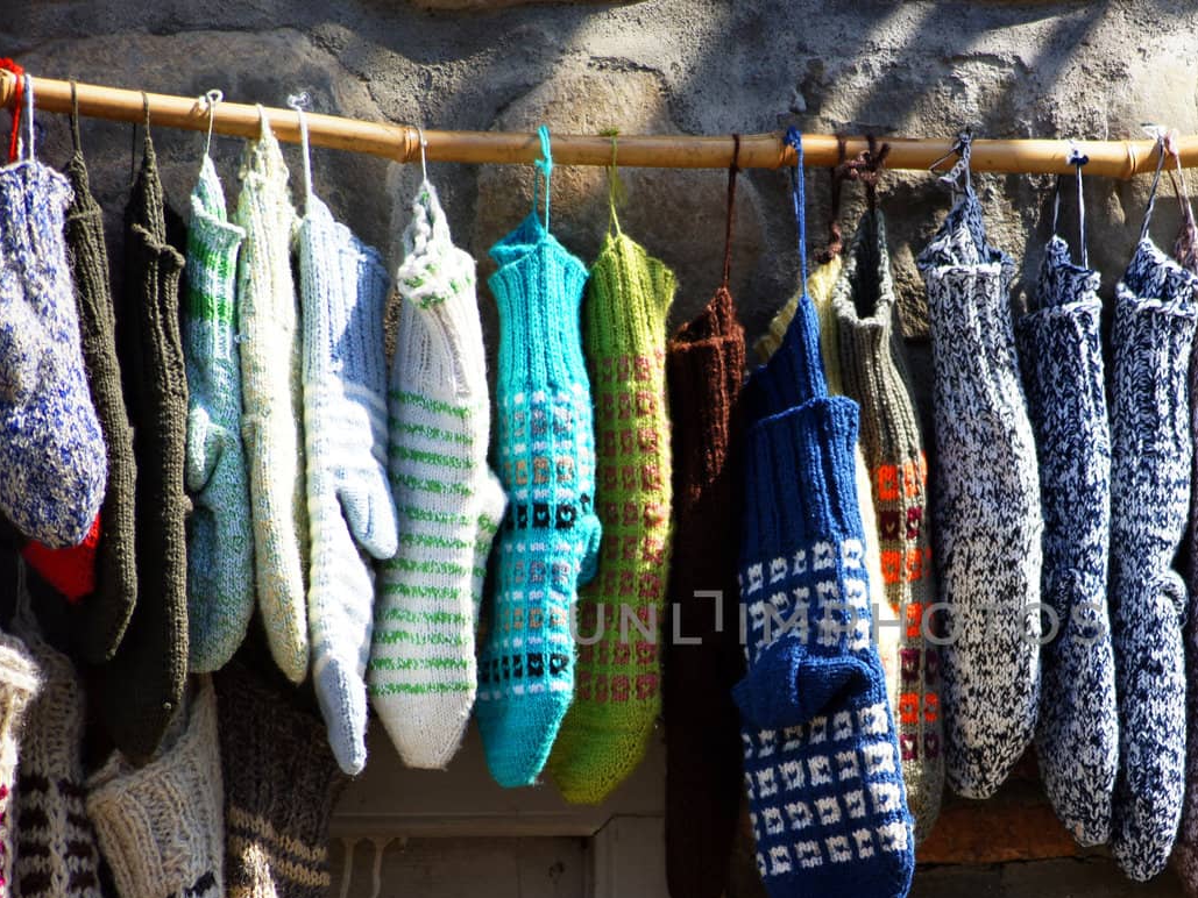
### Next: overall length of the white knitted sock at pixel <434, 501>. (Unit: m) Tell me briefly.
The overall length of the white knitted sock at pixel <434, 501> works out to 0.32 m.

